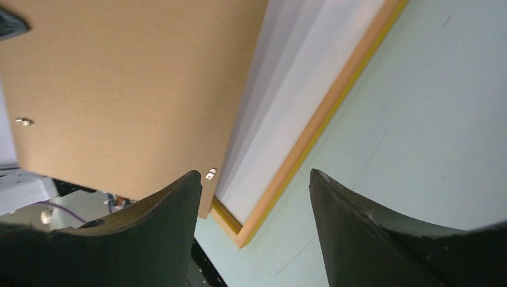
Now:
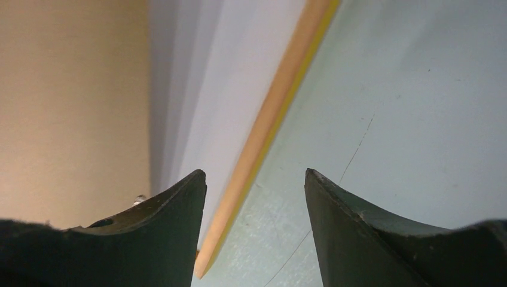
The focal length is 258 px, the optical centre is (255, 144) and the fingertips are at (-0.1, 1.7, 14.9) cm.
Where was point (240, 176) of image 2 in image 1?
[288, 165]
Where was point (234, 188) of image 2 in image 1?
[282, 173]
